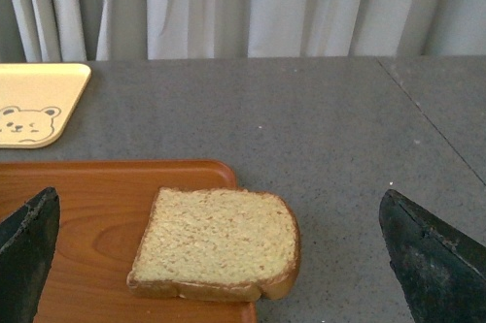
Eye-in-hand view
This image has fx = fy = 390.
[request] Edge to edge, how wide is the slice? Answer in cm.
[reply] 14.4 centimetres
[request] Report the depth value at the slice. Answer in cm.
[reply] 35.0 centimetres
